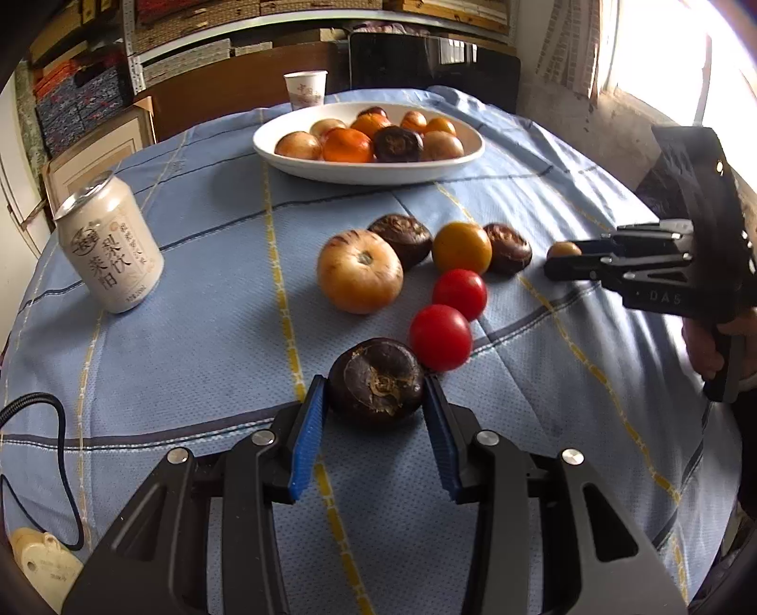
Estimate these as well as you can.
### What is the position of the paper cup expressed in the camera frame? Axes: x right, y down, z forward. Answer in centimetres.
-11.0, -36.6, 35.9

